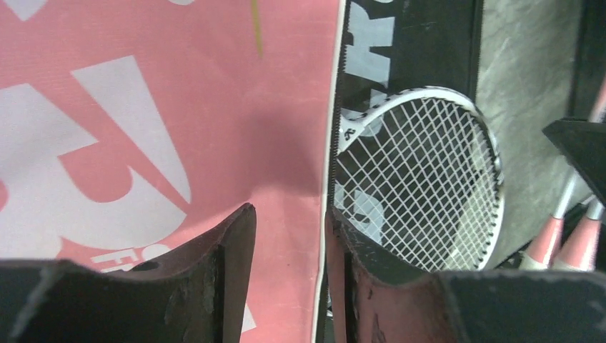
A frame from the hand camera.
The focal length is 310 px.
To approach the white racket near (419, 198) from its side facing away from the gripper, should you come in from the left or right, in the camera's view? Right.
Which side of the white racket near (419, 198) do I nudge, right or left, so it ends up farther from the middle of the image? Left.
